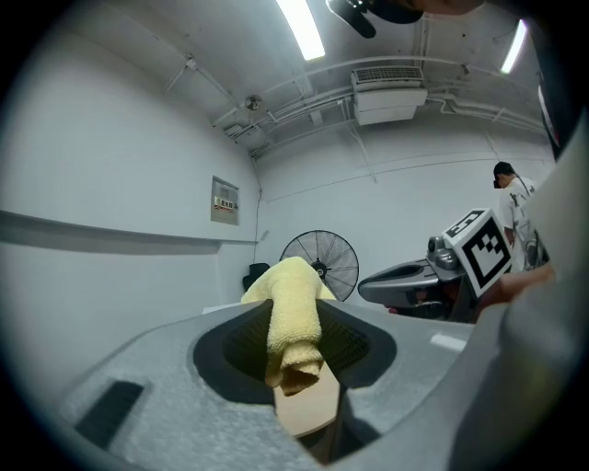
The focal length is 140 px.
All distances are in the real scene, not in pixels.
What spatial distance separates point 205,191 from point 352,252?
1656 mm

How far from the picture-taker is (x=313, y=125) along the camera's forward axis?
1.956 metres

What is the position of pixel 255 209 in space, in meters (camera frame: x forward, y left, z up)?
(2.167, 0.625, 0.388)

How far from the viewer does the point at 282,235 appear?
6.816ft

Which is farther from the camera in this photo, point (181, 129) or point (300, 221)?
point (300, 221)

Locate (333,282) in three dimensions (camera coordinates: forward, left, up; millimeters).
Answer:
(1306, -389, -492)

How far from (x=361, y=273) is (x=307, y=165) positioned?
68.45 inches

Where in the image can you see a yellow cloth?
[293,312]

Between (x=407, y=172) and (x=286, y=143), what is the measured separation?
194.8 centimetres

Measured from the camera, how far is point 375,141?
5.426 feet

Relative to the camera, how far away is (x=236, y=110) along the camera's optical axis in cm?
130.8

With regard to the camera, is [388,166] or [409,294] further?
[388,166]

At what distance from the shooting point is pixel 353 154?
5.791 feet

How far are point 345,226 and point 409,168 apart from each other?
1.238m

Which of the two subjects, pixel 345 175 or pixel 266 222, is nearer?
pixel 345 175

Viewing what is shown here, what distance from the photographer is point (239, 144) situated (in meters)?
1.935

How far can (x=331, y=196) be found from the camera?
6.074 ft

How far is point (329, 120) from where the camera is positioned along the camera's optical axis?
1.854 metres
